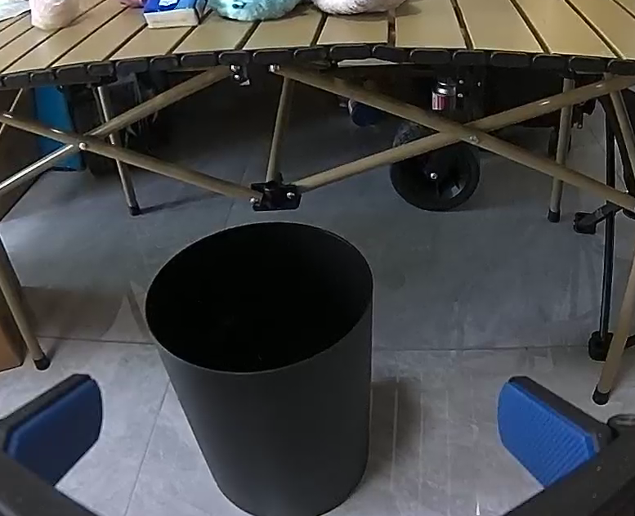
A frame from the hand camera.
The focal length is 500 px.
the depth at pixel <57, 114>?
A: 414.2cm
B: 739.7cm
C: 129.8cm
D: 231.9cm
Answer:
C
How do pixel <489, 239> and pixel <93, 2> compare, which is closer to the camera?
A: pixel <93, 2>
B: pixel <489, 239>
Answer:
A
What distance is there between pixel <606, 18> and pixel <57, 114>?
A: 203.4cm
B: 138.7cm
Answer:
B
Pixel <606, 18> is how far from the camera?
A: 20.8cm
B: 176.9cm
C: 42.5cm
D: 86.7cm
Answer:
C
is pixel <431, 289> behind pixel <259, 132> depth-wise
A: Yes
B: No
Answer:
B
